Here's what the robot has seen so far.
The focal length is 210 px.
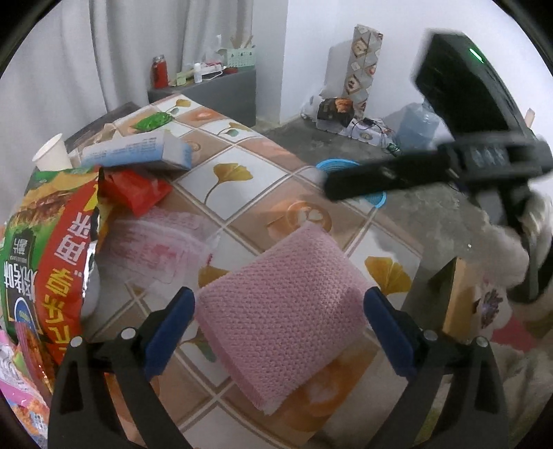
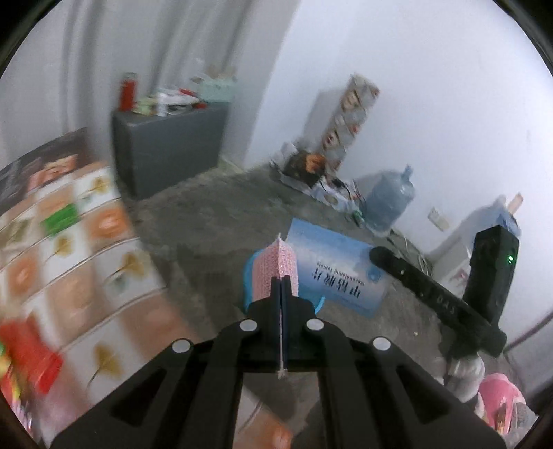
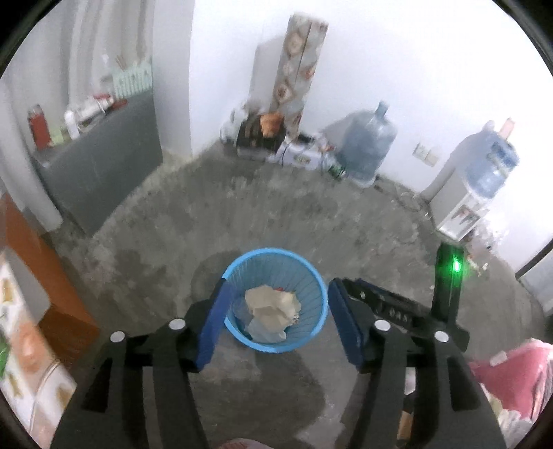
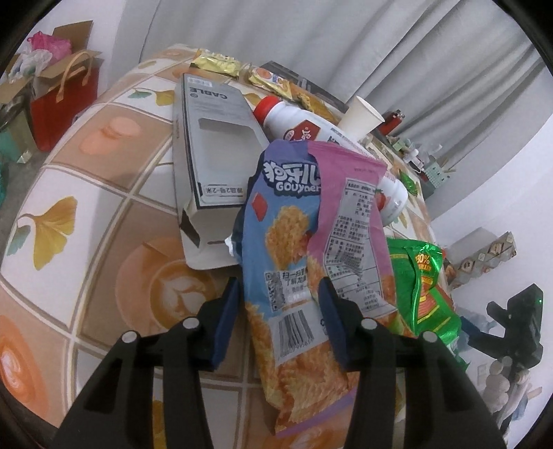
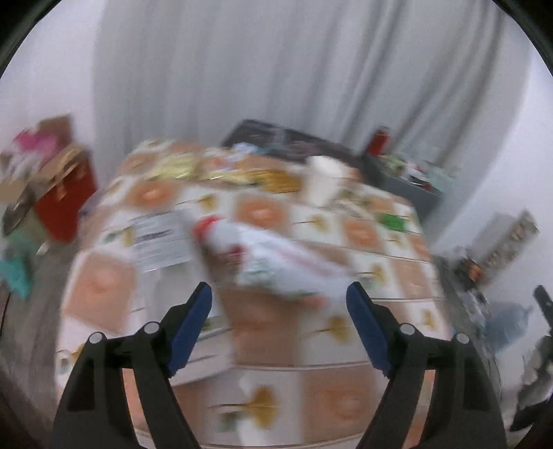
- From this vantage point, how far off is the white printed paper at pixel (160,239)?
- Maybe 23.9 centimeters.
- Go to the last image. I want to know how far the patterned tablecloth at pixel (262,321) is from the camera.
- Around 23.3 centimeters.
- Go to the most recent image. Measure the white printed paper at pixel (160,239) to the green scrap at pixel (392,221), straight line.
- About 47.6 centimeters, straight-line.
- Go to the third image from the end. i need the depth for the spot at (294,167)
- Approximately 114.3 centimeters.
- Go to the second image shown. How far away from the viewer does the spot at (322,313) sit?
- 80.1 centimeters or so.
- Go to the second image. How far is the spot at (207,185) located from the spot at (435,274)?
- Just about 165.6 centimeters.
